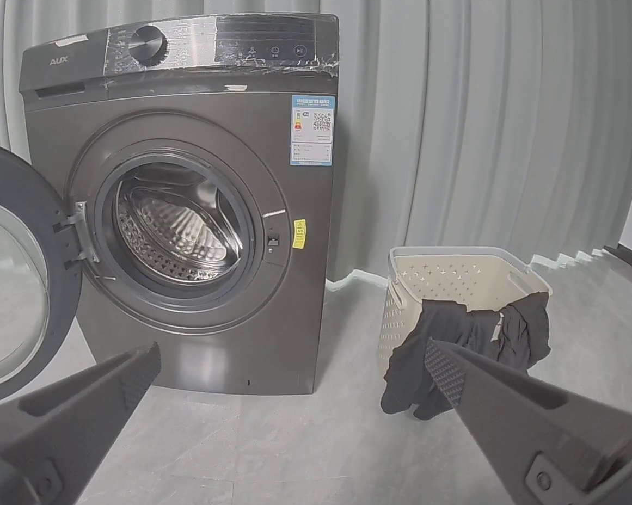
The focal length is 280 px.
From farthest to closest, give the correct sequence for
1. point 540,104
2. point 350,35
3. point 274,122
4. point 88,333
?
1. point 540,104
2. point 350,35
3. point 88,333
4. point 274,122

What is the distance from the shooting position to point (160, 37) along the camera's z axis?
30.2 cm

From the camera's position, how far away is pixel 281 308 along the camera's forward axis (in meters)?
0.570

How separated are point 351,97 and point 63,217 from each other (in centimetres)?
88.1

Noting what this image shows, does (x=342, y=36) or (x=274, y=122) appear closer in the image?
(x=274, y=122)

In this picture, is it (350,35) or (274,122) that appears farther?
(350,35)

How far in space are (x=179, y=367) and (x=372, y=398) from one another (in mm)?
502

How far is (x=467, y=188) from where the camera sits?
44.29 inches

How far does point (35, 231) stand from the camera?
1.137ft

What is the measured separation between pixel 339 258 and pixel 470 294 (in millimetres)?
505

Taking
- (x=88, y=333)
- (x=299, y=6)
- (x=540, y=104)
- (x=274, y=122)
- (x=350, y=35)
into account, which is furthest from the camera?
(x=540, y=104)

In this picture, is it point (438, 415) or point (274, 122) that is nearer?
point (274, 122)

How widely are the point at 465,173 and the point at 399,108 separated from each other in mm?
420

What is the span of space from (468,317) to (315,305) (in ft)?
1.020

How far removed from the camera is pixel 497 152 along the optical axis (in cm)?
105.7

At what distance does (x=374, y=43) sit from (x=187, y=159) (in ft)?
2.726

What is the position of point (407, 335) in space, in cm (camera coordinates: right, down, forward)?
(19.3, 17.7, 59.1)

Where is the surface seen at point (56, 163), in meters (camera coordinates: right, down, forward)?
(-0.483, -0.149, 0.382)

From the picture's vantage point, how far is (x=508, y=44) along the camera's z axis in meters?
0.832

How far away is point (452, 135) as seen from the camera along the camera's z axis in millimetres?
972

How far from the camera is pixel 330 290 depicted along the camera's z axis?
3.873 ft

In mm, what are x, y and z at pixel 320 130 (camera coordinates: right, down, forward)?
(10, -188, 413)

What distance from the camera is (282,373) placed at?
26.27 inches
